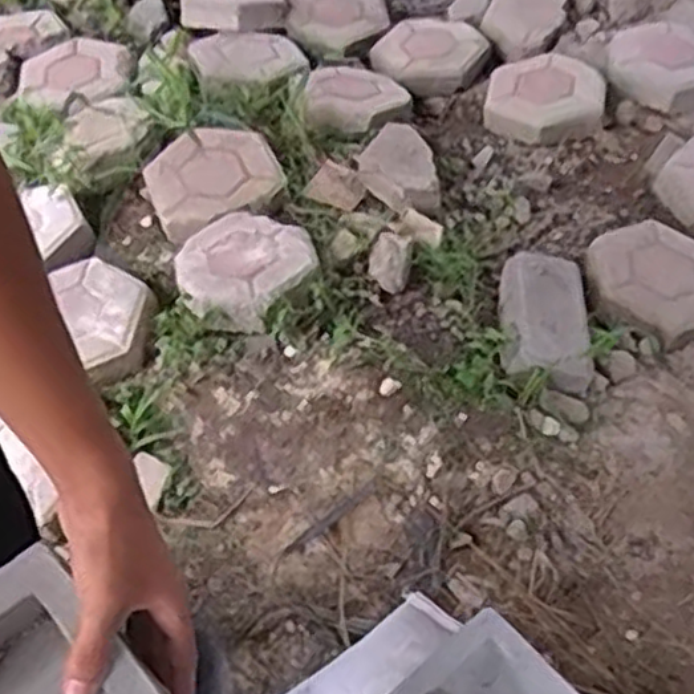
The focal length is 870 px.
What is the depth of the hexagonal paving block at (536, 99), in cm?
152.7
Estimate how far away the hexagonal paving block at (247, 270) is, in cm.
123.2
